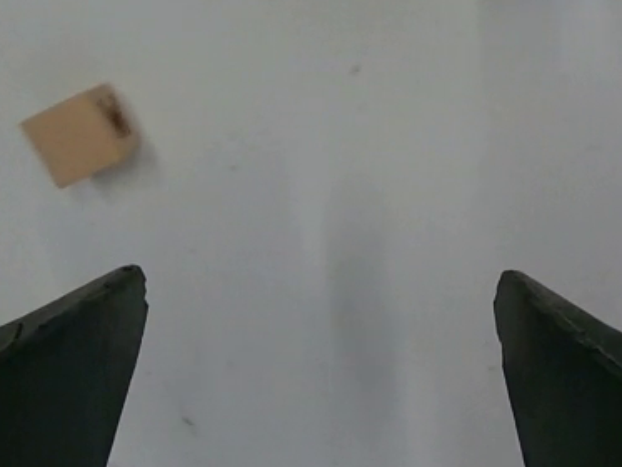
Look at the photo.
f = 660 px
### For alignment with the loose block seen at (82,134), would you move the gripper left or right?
left

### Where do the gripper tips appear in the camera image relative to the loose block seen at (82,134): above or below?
below

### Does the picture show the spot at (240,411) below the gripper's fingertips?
yes

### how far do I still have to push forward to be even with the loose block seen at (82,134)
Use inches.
4.0 inches

